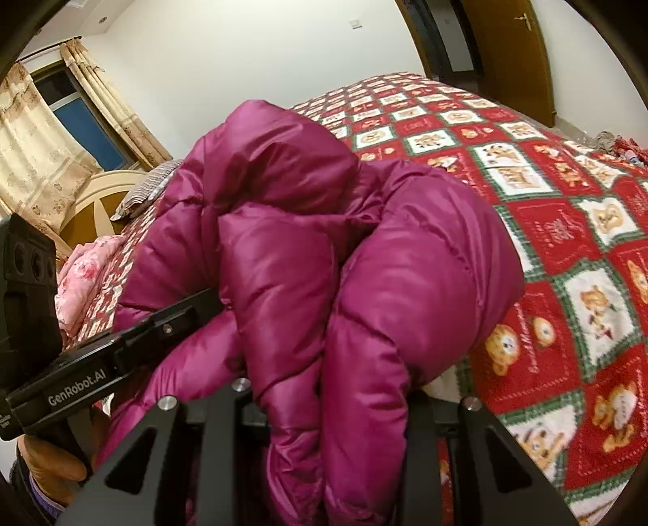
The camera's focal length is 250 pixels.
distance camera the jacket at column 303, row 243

About 0.102 metres

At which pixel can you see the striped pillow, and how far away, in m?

column 146, row 190, 1.187 metres

